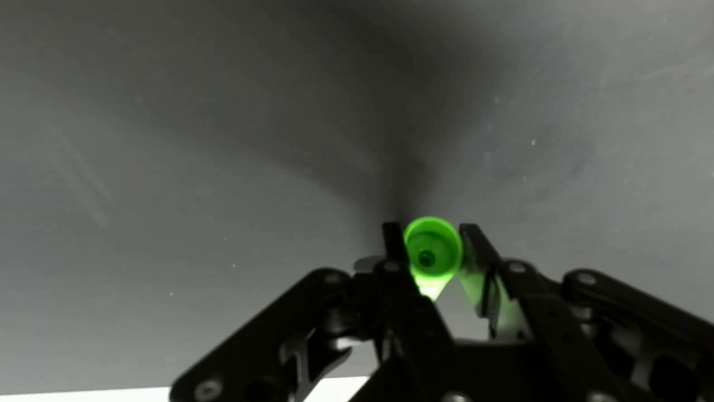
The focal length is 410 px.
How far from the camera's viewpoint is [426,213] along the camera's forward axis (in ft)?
0.676

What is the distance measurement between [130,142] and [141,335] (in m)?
0.202

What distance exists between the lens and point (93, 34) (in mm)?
128

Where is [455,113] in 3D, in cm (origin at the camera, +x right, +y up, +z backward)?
(3.7, 3.5, -15.8)

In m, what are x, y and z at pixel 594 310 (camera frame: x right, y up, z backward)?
(0.066, -0.030, -0.114)

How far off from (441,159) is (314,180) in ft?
0.185

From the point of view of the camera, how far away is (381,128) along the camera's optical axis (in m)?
0.162

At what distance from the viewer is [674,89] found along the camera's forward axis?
154 mm

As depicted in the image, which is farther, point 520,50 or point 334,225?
point 334,225

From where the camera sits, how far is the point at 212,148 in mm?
167

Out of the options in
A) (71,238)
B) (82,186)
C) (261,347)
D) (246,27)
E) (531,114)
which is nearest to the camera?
(261,347)

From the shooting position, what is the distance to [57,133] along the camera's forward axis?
15.7 centimetres

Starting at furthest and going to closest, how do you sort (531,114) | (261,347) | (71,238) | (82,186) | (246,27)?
(71,238)
(82,186)
(531,114)
(246,27)
(261,347)

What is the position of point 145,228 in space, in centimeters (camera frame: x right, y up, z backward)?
(-10.7, -1.3, -20.5)

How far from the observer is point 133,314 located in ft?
0.915

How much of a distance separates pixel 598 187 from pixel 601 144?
0.030 meters

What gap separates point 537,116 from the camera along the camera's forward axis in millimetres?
161

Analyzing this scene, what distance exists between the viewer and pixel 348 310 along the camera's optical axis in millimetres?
117

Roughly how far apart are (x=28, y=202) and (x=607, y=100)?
25.0 cm

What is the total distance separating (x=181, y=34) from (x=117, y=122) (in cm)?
4.9

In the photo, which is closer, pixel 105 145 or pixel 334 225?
pixel 105 145

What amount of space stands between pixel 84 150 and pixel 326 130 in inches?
3.84

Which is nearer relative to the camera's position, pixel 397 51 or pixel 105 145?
pixel 397 51
